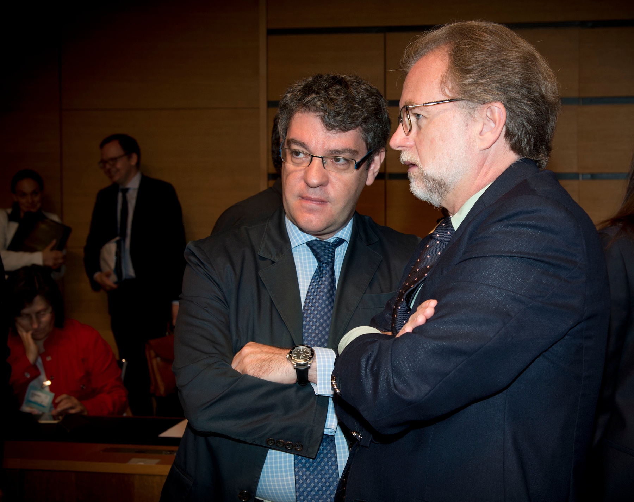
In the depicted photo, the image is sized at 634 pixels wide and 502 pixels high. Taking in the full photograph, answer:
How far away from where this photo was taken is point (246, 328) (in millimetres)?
1505

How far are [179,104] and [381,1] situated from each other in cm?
194

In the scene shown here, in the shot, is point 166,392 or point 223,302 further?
point 166,392

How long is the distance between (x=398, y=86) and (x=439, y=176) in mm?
3388

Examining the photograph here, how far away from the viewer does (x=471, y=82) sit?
3.86 ft

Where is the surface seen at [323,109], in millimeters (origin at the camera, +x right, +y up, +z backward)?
(19, 411, -1570)

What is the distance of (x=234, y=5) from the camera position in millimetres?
4711

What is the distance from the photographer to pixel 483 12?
4387 mm

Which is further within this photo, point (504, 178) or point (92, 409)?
point (92, 409)

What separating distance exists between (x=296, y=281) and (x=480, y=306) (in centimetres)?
71

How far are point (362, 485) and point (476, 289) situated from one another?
49 centimetres

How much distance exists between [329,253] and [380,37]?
3406 mm

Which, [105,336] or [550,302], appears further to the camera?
[105,336]

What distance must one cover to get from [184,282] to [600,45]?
4.19 meters

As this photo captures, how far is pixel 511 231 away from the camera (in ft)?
3.22

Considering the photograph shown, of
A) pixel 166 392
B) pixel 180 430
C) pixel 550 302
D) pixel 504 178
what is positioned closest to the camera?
pixel 550 302

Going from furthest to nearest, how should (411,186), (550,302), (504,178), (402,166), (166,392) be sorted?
(402,166) → (166,392) → (411,186) → (504,178) → (550,302)

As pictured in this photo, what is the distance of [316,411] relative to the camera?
4.35 feet

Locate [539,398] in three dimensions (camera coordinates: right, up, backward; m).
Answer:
(0.40, -0.27, -0.98)

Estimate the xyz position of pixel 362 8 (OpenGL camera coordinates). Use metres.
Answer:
(0.38, 2.01, -4.49)

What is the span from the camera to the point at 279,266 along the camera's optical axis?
5.13ft

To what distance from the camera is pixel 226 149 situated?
4797 mm

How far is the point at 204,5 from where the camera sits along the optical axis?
4746 mm
